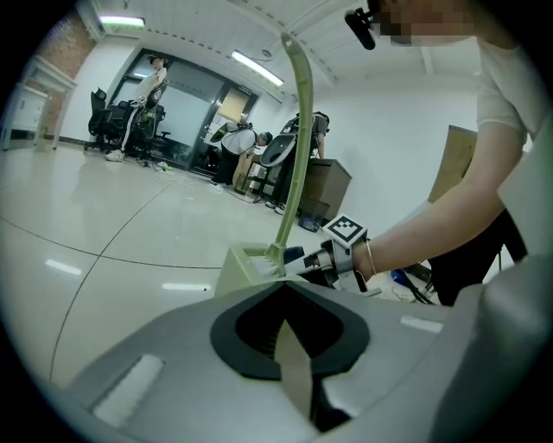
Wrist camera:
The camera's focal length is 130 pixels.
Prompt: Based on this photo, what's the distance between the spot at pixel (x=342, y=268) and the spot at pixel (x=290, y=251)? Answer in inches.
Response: 4.6 inches.

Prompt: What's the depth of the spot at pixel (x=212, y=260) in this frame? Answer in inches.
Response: 10.3 inches.

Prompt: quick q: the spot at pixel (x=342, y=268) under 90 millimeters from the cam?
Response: No.

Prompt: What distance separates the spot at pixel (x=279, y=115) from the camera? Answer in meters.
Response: 2.927 meters.

